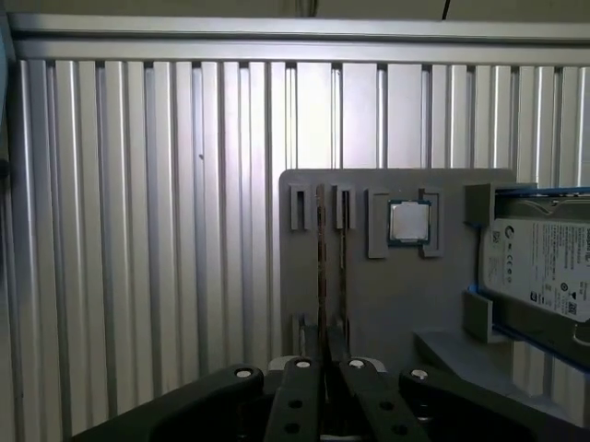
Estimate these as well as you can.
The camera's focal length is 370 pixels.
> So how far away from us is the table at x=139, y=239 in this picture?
~30.8 centimeters
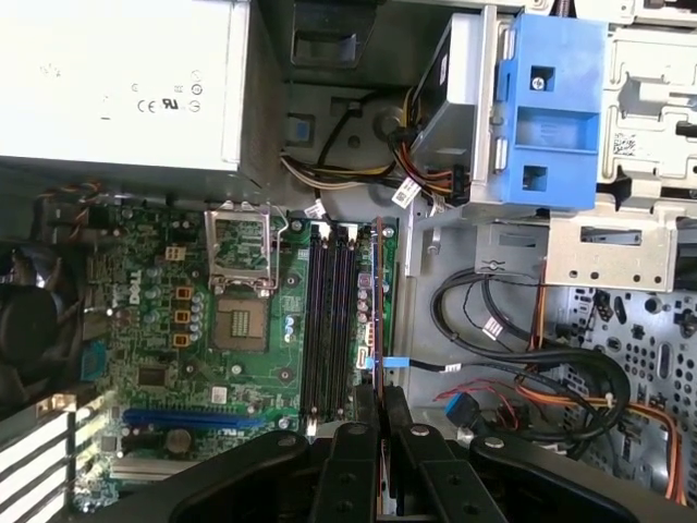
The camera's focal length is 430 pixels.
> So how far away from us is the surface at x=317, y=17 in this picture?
~19.3 centimeters
